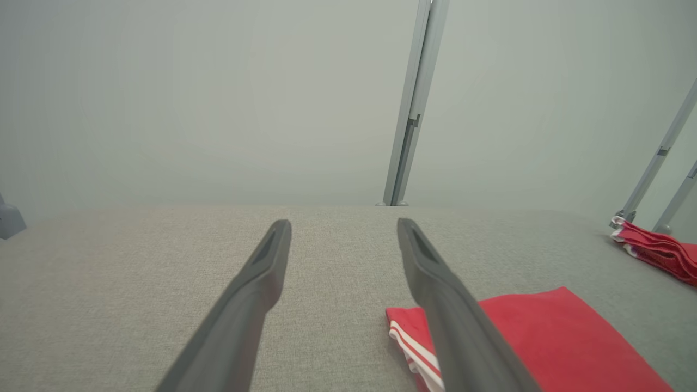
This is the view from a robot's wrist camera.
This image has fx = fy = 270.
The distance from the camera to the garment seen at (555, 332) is twenty-one centimetres.
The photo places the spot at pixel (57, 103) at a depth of forty-eight centimetres.
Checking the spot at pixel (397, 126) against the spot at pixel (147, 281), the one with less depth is the spot at pixel (147, 281).
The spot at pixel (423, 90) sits sixty-eight centimetres from the camera.
